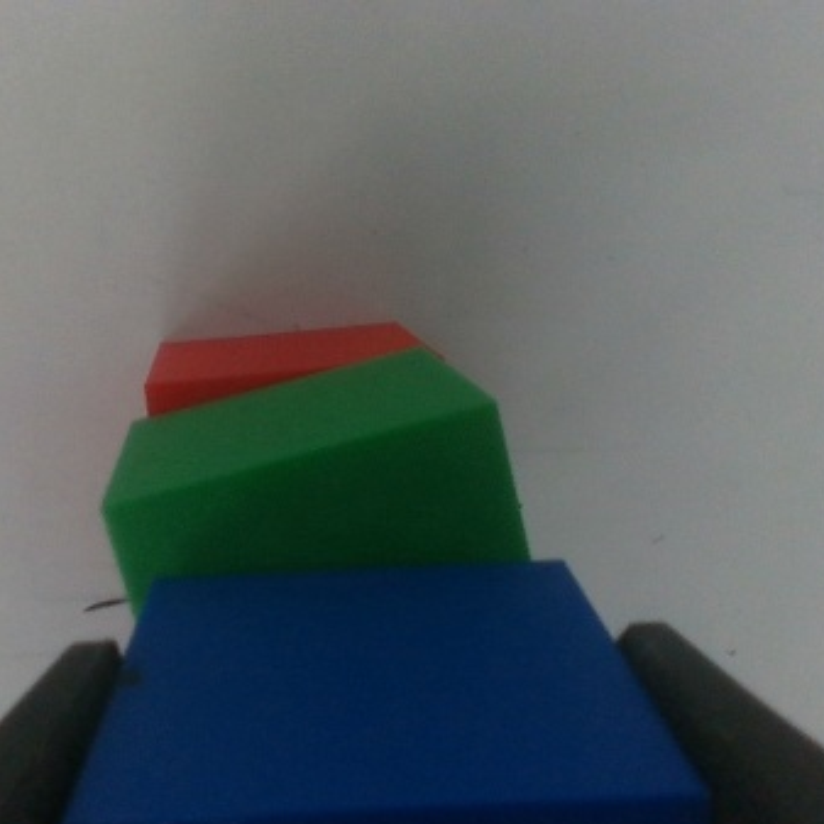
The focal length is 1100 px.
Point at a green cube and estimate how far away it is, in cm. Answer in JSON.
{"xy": [309, 490], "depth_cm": 13.1}
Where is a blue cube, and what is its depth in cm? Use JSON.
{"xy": [385, 710], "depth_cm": 9.8}
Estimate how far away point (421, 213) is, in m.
0.221
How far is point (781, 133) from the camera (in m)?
0.225
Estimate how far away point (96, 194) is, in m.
0.213
